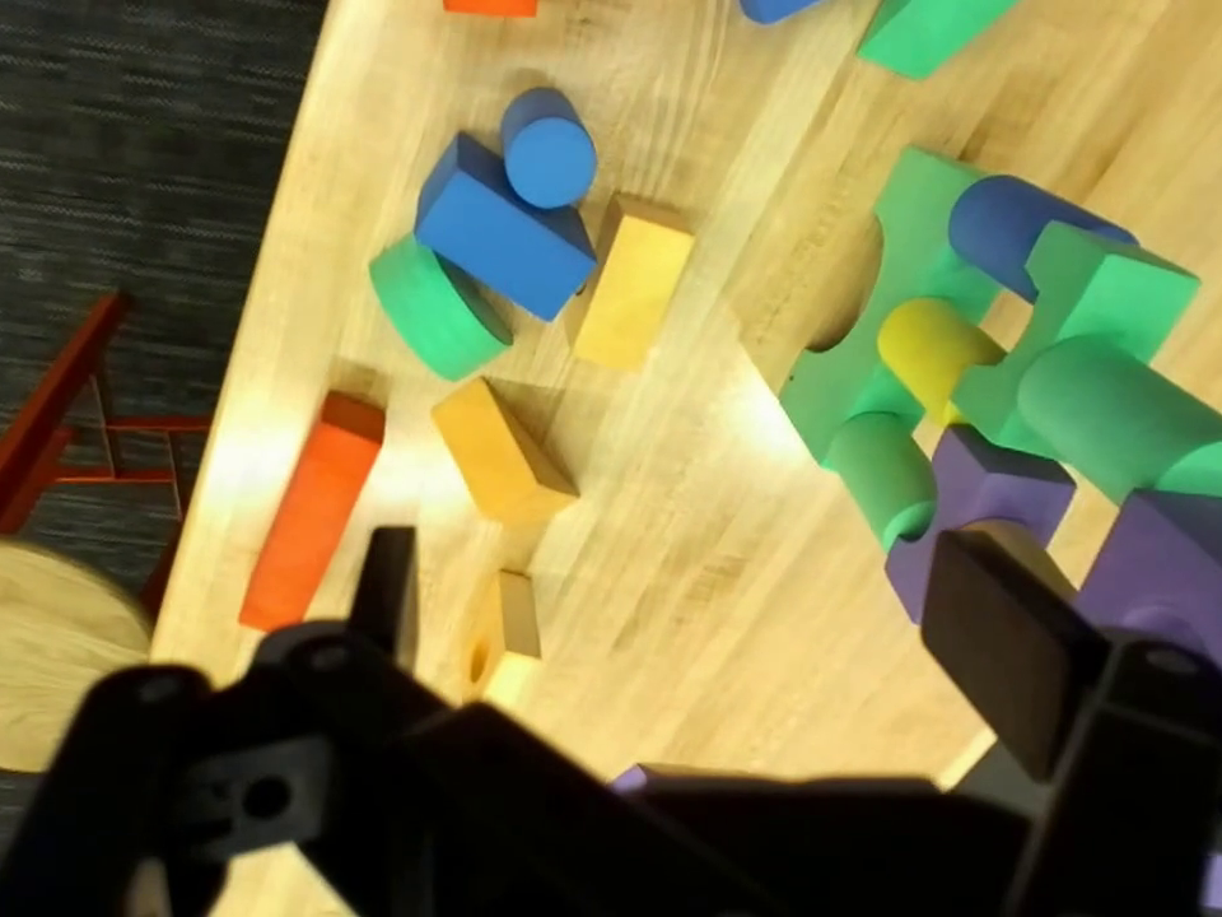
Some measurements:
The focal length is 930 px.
* **farther one between the blue block near (1004, 212) and the orange block near (348, 431):** orange block
* **width of the orange block near (348, 431) in scene (mm):** 39
* **distance camera to the purple block near (998, 482) (mm):** 344
